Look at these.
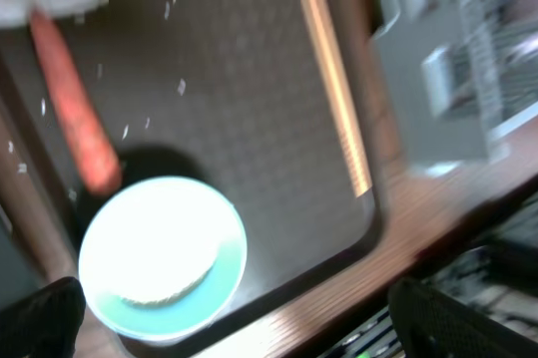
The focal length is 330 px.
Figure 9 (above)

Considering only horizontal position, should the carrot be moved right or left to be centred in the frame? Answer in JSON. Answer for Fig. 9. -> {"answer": "right"}
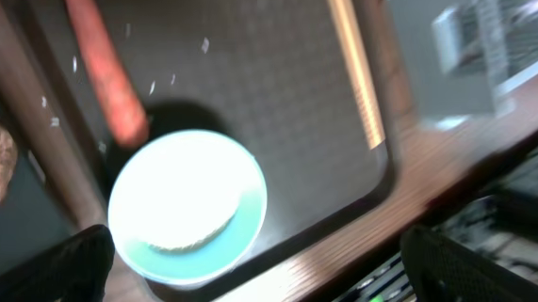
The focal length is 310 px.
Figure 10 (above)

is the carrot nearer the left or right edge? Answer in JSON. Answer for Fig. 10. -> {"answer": "left"}
